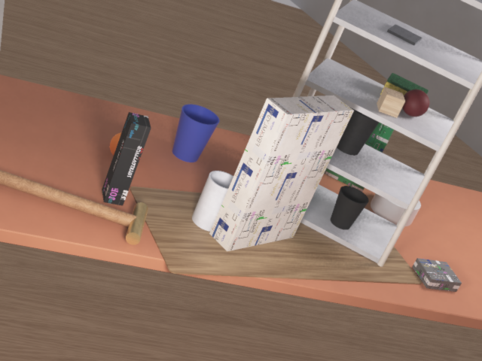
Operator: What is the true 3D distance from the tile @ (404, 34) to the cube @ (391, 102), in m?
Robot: 0.14 m
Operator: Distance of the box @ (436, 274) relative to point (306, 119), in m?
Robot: 0.51 m
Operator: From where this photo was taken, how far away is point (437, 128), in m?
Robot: 1.88 m
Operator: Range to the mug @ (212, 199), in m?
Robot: 1.76 m
